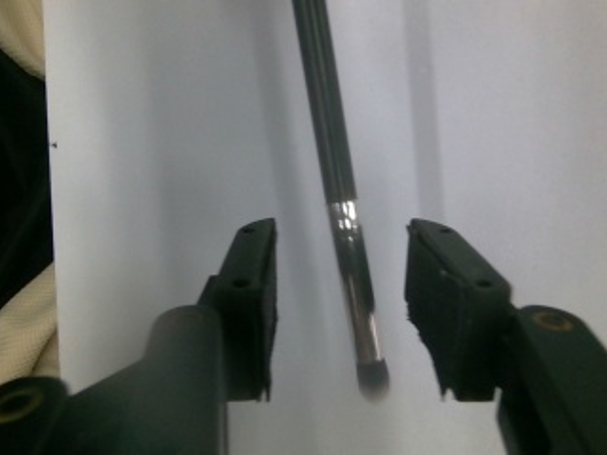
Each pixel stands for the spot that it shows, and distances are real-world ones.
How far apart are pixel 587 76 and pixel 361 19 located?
8.2 cm

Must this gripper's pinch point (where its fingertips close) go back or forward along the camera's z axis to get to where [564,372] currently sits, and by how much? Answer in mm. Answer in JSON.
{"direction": "back", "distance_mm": 57}

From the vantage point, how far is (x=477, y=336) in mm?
71

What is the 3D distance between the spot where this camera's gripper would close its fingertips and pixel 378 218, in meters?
0.045

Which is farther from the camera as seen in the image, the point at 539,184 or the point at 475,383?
the point at 539,184

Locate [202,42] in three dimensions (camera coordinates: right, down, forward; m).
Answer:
(-0.037, -0.068, 0.151)

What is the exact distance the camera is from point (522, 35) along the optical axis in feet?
0.474

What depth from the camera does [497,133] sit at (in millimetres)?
147

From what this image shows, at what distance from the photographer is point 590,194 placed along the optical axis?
0.480ft

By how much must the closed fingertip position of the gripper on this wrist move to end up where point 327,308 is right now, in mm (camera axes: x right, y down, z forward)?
(-1, 22, 42)

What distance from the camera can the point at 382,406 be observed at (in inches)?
6.12

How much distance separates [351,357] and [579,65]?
0.133 metres

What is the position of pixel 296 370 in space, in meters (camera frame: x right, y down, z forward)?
(-0.002, 0.055, 0.156)

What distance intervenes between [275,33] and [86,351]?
14.0 centimetres

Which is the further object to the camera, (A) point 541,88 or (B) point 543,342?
(A) point 541,88

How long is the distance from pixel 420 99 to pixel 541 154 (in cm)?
4.8

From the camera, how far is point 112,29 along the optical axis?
15.2 cm

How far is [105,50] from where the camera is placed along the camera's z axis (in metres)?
0.152

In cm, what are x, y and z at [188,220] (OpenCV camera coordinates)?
(-4.3, -0.2, 15.4)

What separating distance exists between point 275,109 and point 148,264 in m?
0.075

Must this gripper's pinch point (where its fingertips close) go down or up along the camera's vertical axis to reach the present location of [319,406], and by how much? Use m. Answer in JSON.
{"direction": "down", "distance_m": 0.060}

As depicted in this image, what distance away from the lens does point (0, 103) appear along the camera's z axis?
0.236m

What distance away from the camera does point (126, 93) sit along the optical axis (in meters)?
0.153

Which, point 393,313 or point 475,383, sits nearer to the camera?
point 475,383
